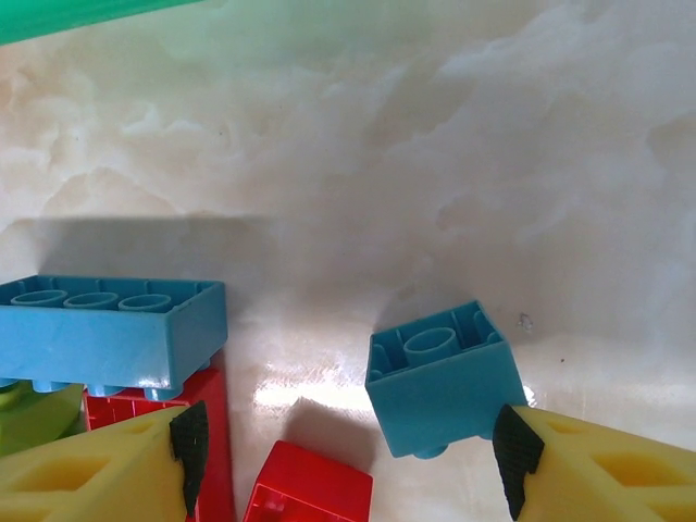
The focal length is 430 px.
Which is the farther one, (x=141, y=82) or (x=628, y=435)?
(x=141, y=82)

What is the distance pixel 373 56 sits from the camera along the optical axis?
11.0 cm

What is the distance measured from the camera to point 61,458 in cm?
6.9

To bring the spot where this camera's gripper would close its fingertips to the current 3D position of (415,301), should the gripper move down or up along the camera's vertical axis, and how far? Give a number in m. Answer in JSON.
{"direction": "up", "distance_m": 0.025}

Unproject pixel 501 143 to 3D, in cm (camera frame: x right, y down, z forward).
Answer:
(4.0, -3.2, 11.0)

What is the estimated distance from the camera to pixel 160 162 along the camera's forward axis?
0.123 metres

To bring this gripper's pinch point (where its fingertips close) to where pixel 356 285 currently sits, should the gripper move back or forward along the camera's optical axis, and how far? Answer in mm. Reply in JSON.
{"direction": "forward", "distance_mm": 29}

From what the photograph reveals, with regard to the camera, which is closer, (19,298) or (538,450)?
(538,450)

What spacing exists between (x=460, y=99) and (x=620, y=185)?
1.82 inches

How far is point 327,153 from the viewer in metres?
0.116

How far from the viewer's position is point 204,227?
125 millimetres

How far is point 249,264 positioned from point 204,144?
0.119 feet

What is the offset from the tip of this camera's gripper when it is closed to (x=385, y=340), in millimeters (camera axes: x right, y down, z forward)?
(10, -14, 28)

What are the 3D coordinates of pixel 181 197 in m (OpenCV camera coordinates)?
(-0.049, -0.020, 0.124)

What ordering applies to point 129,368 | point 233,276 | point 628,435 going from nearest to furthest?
point 628,435 → point 129,368 → point 233,276

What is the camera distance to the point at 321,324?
126 mm

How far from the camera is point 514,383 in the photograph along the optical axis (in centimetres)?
9.9

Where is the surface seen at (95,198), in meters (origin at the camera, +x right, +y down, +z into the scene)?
(-0.076, -0.020, 0.128)

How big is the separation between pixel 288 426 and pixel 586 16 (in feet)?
0.453

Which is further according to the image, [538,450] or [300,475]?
[300,475]

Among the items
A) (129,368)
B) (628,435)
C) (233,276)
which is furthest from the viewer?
(233,276)

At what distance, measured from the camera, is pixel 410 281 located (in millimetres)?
120

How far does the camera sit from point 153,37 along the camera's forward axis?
0.116 m

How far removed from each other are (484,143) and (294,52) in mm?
55

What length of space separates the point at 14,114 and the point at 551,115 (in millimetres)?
152

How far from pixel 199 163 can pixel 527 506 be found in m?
0.114

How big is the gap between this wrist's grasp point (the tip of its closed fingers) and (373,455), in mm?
46
